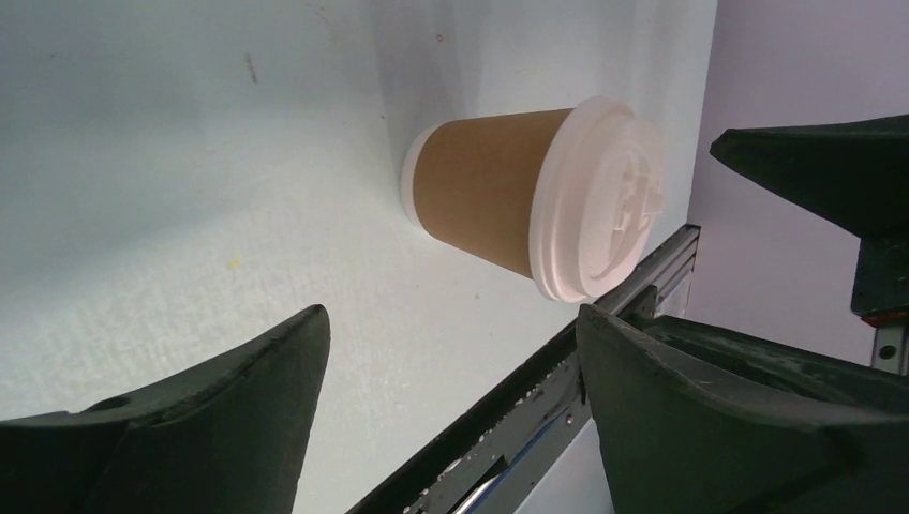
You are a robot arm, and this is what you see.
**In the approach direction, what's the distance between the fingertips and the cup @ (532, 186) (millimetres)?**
50 mm.

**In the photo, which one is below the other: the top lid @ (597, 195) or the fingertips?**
The fingertips.

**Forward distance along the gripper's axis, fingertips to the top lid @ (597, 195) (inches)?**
2.1 in.

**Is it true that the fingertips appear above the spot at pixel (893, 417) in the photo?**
Yes.

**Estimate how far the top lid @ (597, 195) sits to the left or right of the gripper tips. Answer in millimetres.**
Right 57 mm.

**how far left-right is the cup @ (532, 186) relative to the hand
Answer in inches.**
Right 1.2 in.

